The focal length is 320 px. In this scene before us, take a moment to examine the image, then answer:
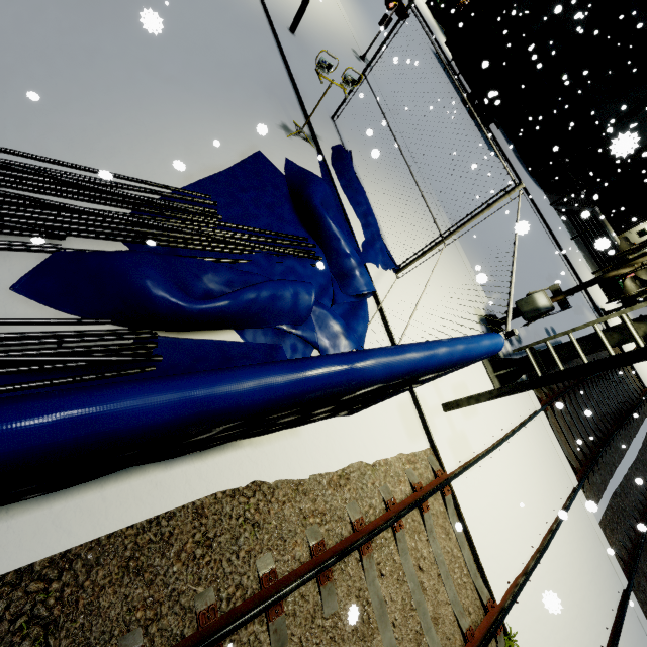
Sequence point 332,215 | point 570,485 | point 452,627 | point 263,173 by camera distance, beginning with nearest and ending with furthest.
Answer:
point 452,627 < point 263,173 < point 332,215 < point 570,485

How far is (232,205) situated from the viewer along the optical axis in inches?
230

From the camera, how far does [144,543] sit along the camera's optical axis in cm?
321

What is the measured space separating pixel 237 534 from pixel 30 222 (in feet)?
14.1

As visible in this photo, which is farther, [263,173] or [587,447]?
[587,447]

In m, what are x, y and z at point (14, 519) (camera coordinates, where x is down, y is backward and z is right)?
(1.71, -2.82, -2.70)

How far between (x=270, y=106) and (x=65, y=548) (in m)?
9.10

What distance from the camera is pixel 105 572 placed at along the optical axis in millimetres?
2963

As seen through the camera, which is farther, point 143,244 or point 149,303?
point 143,244

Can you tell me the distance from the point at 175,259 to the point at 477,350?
3950 millimetres

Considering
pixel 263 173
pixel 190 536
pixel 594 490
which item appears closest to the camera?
pixel 190 536

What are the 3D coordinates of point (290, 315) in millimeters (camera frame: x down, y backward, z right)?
(-123, -5242, -532)

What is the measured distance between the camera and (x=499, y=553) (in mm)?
5953

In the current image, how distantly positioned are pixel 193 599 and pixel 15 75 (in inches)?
277

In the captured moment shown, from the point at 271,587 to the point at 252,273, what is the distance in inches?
163

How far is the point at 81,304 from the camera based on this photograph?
3664 mm

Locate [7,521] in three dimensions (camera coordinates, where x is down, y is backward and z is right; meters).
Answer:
(1.71, -2.79, -2.73)

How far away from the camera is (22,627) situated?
8.39 ft

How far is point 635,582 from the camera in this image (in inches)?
342

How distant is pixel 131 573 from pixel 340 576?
246 centimetres

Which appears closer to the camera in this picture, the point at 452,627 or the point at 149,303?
the point at 149,303

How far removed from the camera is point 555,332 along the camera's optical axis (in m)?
14.1

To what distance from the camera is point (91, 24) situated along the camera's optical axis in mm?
5750
